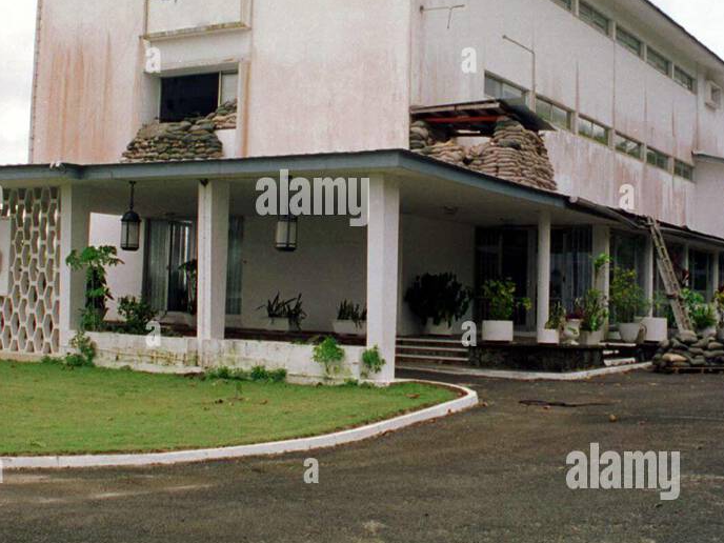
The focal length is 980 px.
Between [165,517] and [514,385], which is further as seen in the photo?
[514,385]

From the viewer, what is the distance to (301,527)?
239 inches

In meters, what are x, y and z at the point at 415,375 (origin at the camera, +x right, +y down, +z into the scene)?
(0.86, 1.69, 16.17)

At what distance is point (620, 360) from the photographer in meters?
19.5

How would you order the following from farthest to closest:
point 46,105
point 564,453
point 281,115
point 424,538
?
point 46,105
point 281,115
point 564,453
point 424,538

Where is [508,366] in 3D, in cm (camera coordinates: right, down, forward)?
(250, 163, 1702)

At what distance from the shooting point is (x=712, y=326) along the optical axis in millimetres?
24379

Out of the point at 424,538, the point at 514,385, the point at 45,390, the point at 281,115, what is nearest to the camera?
the point at 424,538

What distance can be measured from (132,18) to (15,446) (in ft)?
44.9

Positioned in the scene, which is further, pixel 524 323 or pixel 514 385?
pixel 524 323

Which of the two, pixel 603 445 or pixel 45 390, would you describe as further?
pixel 45 390

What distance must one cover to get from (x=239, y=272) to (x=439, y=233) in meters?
4.36

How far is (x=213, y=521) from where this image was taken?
6.17m

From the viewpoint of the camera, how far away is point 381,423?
10.4 meters

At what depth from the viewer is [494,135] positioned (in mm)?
17397

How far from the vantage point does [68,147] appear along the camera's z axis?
21.1 metres

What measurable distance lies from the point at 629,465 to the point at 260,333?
39.6 feet

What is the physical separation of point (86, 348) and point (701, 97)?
2512 cm

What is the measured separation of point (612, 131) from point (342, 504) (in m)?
20.8

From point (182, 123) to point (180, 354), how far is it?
6092 mm

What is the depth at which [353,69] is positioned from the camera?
17507 millimetres

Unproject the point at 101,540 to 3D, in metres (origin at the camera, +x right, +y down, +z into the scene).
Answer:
(-1.49, 1.54, 5.60)

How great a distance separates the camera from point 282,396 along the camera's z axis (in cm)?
1245
